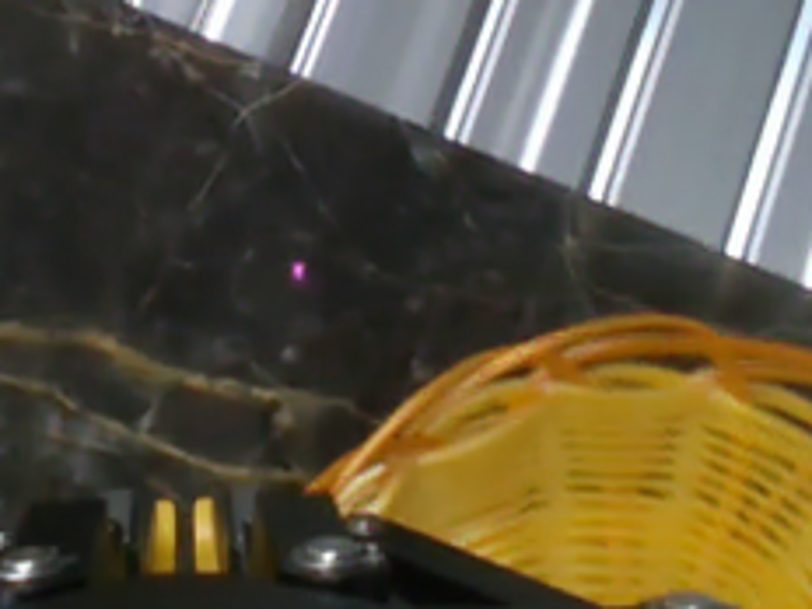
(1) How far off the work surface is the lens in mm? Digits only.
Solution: 297
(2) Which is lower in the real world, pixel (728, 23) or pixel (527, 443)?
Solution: pixel (728, 23)
